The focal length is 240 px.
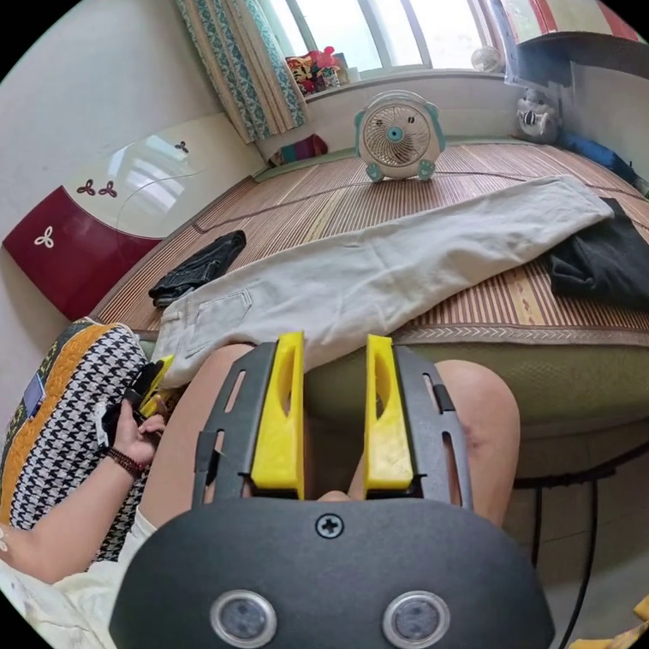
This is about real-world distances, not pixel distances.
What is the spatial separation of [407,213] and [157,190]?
1145mm

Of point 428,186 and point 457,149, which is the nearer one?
point 428,186

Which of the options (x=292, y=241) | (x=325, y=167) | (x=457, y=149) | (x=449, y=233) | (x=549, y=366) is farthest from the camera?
(x=325, y=167)

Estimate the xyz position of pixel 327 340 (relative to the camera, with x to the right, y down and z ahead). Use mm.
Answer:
(4, 21, 325)

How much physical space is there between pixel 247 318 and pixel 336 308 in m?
0.160

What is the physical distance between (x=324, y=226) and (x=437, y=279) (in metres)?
0.366

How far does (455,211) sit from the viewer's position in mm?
427

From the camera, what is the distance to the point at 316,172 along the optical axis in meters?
1.153

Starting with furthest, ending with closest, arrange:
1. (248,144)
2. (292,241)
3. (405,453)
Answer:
(248,144) → (292,241) → (405,453)

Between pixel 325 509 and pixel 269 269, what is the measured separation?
49.3cm

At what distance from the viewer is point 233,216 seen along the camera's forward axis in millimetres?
1059

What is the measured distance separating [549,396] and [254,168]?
6.507 ft

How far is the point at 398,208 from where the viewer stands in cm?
55.6

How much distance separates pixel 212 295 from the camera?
1.628ft

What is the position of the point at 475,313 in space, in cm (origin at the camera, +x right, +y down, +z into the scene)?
(20.6, -1.8, 29.0)

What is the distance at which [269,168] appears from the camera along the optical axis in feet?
5.467

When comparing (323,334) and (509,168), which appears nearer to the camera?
(323,334)

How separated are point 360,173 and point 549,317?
2.904 ft

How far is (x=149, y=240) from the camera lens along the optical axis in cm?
87.5

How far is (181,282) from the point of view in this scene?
1.927 ft

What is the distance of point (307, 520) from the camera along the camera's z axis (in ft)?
0.139

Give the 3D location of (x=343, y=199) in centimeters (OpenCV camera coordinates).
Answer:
(5.6, -39.1, 69.4)

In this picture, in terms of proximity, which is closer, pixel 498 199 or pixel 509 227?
pixel 509 227
